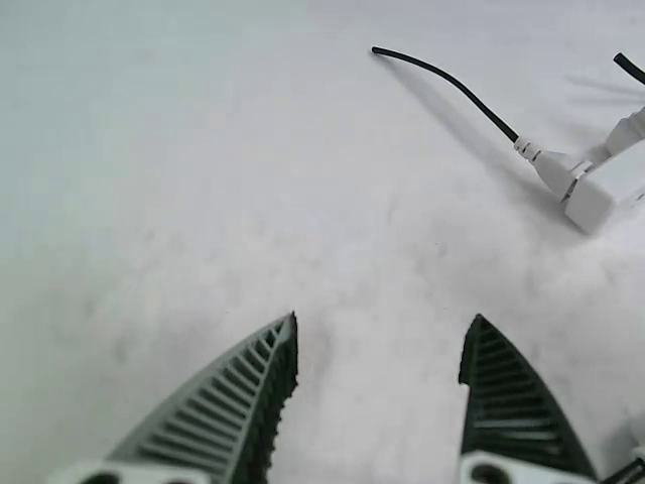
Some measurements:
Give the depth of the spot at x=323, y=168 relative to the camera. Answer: 25.6cm
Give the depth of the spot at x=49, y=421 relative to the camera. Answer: 17.8cm
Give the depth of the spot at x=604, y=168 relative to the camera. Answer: 21.0cm
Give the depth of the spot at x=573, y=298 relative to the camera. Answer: 20.5cm
